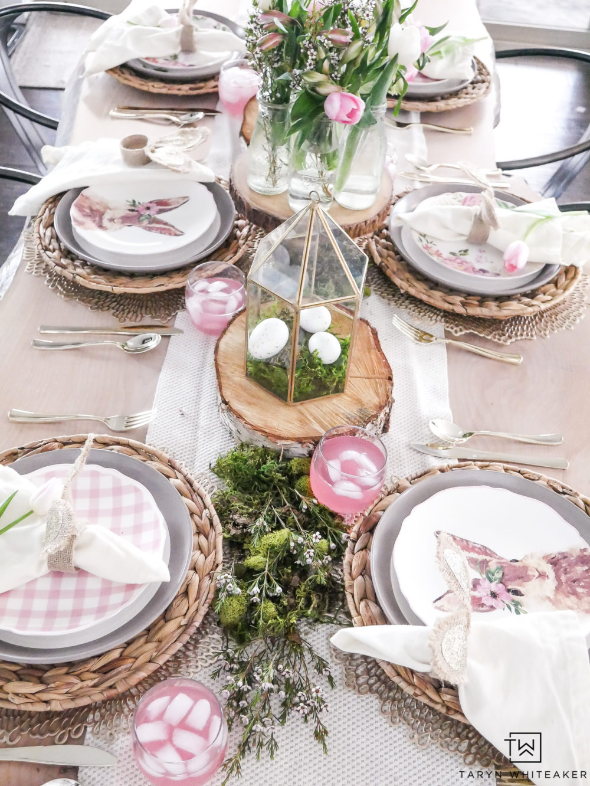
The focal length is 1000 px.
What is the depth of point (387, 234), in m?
1.675
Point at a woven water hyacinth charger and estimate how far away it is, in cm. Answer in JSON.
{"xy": [125, 279], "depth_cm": 155.3}
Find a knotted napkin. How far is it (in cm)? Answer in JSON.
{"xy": [94, 172], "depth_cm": 165.9}
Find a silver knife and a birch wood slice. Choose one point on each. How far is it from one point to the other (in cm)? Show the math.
Silver knife: pixel (488, 455), depth ≈ 138.0 cm
Birch wood slice: pixel (301, 416), depth ≈ 138.6 cm
Difference in the image plane ≈ 26.4 cm
Depth difference = 138.6 − 138.0 = 0.6 cm
Straight-line distance = √(difference in the image plane² + depth difference²) = √(26.4² + 0.6²) = 26.4 cm
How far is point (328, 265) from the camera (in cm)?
131.3
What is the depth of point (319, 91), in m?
1.435
